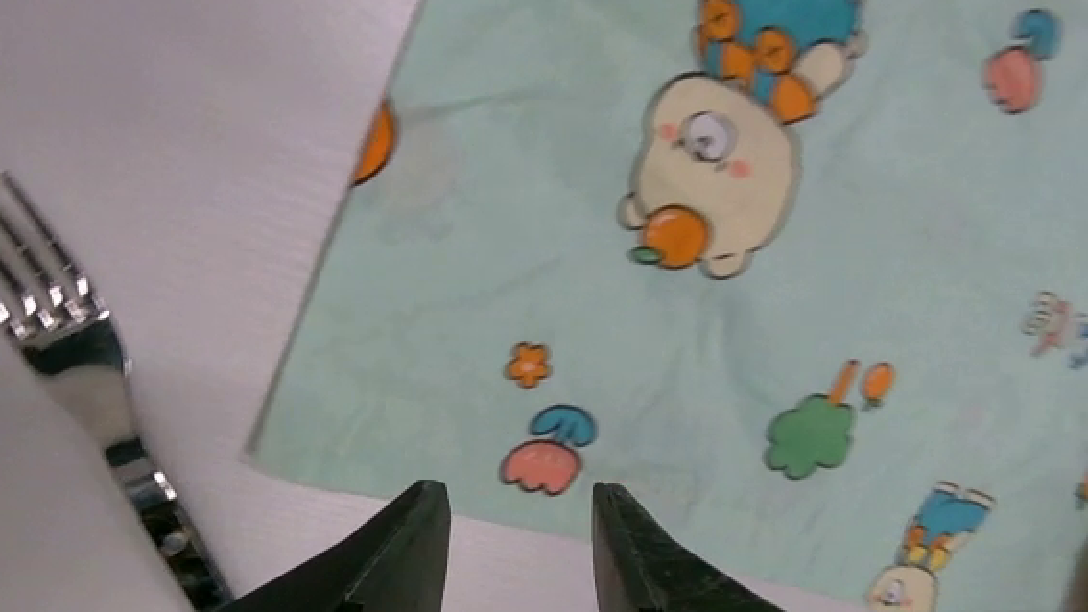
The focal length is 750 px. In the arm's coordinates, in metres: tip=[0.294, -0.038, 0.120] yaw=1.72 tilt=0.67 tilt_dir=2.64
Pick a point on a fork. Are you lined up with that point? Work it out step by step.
Fork: at (60, 355)
Where the gripper would land, going straight down: (378, 351)
Gap right in the picture ≈ -0.087 m
Gap up in the picture ≈ 0.011 m
Picture right, in the arm's axes = (cos(yaw), sin(yaw)) = (cos(1.72), sin(1.72)) = (-0.149, 0.989)
Picture up, in the arm's axes = (-sin(yaw), cos(yaw)) = (-0.989, -0.149)
Move = gap right · picture right + gap up · picture up = -0.087 · (-0.149, 0.989) + 0.011 · (-0.989, -0.149) = (0.002, -0.088) m
Goal = tip + move = (0.294, -0.038) + (0.002, -0.088) = (0.296, -0.126) m
Length of the move = √(0.002² + (-0.088)²) = 0.088 m
Lined up (within 0.02 m)? 0.088 ≥ 0.02, so no
